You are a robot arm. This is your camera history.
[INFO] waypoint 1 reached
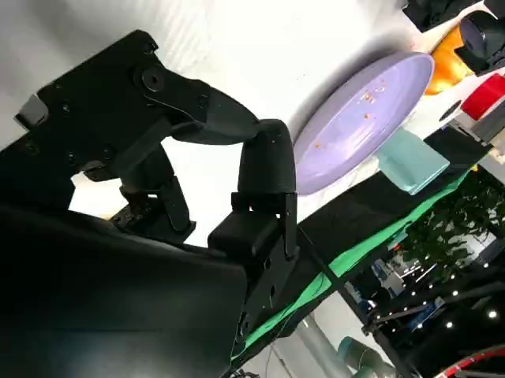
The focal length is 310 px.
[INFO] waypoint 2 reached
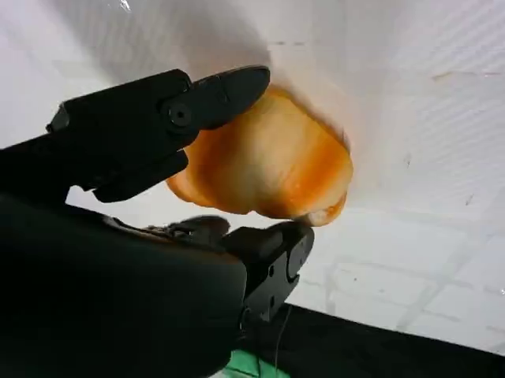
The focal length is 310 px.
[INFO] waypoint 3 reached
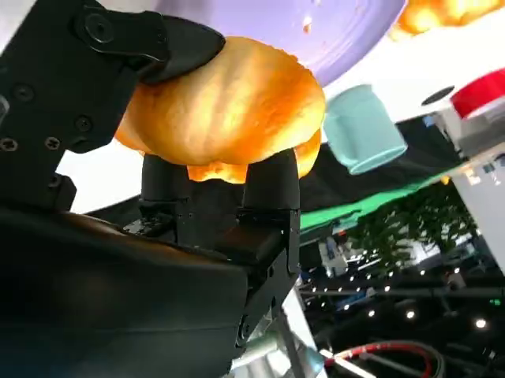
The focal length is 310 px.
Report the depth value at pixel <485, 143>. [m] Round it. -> 1.6
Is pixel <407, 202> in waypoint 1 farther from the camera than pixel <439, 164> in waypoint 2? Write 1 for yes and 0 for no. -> 1
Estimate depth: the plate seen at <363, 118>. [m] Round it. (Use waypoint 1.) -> 0.4
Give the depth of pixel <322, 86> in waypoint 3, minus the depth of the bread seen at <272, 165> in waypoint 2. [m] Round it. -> 0.2
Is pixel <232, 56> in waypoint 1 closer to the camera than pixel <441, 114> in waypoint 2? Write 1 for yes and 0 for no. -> 0
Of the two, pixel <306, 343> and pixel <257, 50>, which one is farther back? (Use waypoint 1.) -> pixel <306, 343>
